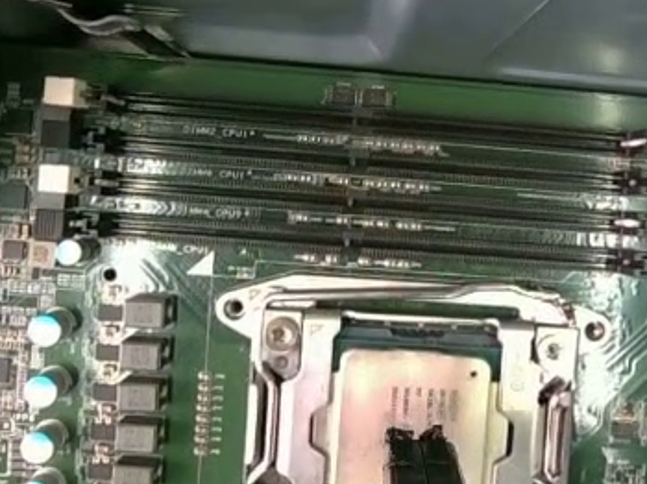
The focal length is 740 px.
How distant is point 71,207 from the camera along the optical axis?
17.9cm

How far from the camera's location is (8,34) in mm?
187

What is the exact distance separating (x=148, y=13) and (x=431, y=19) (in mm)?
71

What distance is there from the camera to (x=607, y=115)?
188 mm

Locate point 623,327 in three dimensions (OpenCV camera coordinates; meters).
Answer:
(0.081, 0.023, 0.192)

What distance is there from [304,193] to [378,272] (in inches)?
1.11

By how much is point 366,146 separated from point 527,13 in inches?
2.63

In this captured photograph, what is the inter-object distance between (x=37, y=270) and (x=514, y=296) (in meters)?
0.124

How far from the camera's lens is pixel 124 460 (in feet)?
0.627

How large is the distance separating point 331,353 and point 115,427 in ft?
0.194

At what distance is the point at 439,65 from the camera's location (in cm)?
18.0

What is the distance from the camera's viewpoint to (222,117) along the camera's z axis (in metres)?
0.190

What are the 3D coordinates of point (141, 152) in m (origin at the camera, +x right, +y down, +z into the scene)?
(-0.046, -0.023, 0.190)

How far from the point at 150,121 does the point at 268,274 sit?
1.95 inches

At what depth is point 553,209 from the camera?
18.9 centimetres

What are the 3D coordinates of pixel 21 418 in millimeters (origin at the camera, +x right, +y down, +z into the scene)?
(-78, 45, 196)

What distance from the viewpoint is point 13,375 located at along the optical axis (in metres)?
0.195

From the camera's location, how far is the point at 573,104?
18.8 cm
